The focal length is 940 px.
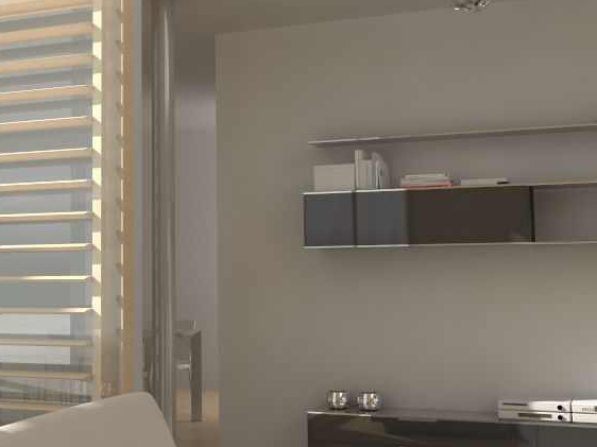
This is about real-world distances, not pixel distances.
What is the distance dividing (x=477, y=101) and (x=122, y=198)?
208 cm

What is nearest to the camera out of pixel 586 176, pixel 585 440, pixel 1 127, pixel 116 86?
pixel 1 127

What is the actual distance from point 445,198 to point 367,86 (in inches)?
35.0

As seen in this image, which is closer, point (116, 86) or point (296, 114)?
point (116, 86)

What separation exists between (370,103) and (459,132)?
24.0 inches

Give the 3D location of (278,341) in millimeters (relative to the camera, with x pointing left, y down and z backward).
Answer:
(119, 694, -5604)

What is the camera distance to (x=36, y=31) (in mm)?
3827

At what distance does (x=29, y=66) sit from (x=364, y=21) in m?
2.37

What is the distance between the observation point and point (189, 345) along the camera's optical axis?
26.5 feet

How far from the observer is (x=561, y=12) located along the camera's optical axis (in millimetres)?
5198

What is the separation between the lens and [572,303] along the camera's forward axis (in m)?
5.12

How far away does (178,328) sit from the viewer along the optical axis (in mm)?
8165

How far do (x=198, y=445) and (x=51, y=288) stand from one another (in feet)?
10.2

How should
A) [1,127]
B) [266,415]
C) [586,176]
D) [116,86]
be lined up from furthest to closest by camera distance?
[266,415] → [586,176] → [116,86] → [1,127]

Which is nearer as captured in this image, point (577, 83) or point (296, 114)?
point (577, 83)

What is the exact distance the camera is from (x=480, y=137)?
208 inches

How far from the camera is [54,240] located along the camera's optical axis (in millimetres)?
3925

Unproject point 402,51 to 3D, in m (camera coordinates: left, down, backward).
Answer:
(-0.59, -0.99, -5.45)

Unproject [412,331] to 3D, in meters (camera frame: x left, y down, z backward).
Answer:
(-0.63, 0.60, -5.37)

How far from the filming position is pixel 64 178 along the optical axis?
158 inches

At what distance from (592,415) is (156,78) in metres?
2.77

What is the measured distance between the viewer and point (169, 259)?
487 cm

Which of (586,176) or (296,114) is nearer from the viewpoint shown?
(586,176)
